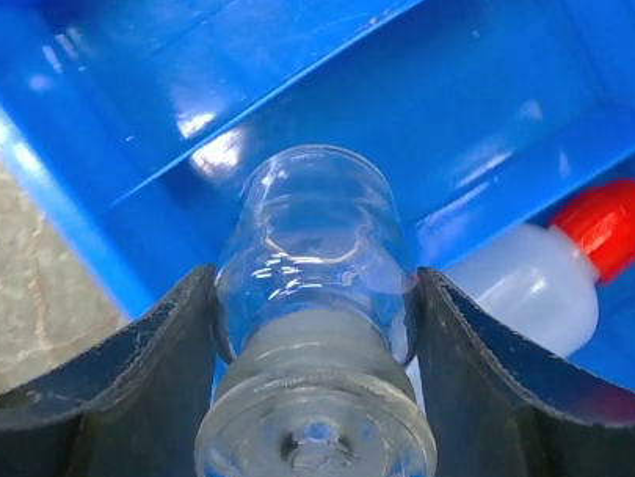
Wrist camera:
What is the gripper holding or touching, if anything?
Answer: It appears to be holding a clear, rounded object that looks like a transparent bottle or container.
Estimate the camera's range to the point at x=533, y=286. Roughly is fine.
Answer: Around 23 centimeters.
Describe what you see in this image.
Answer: A gripper with dark fingers is around a clear, shiny, rounded object above a glossy blue bin, with a white container with a red top to the right.
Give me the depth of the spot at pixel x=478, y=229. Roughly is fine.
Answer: Around 23 centimeters.
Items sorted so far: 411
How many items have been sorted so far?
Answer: 411 items have been sorted so far.
